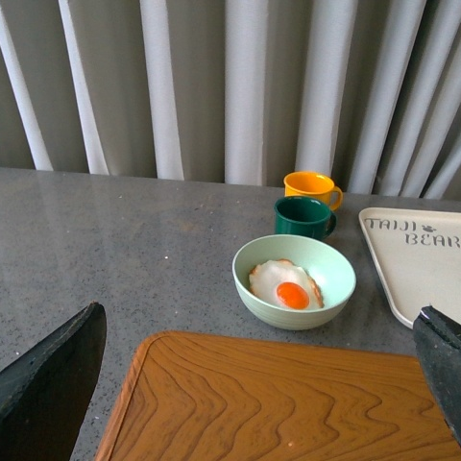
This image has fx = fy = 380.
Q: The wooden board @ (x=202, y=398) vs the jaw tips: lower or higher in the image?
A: lower
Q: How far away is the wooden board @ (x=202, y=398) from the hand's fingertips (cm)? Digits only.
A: 25.4
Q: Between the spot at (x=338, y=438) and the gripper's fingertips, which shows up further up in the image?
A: the gripper's fingertips
